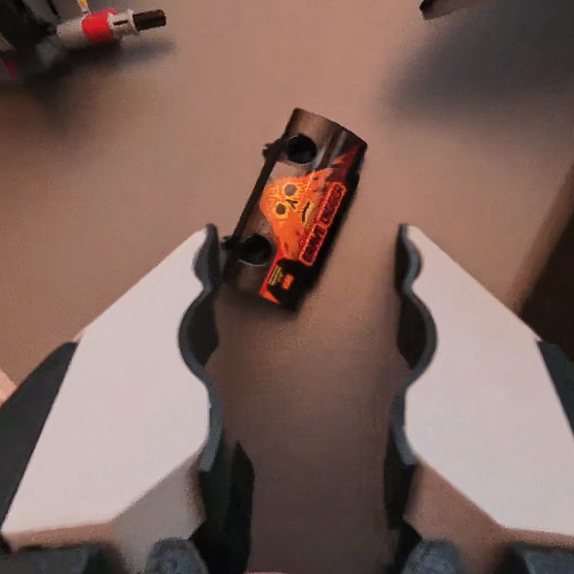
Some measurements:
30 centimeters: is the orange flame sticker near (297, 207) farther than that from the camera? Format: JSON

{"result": false}

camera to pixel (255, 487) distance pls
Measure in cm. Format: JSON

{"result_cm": 14.9}

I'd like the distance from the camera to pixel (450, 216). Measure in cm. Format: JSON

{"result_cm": 15.2}

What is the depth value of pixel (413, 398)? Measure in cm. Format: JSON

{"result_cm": 7.9}

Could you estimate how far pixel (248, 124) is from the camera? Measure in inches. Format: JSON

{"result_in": 6.4}

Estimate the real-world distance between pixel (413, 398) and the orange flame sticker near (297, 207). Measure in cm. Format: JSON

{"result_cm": 7.7}

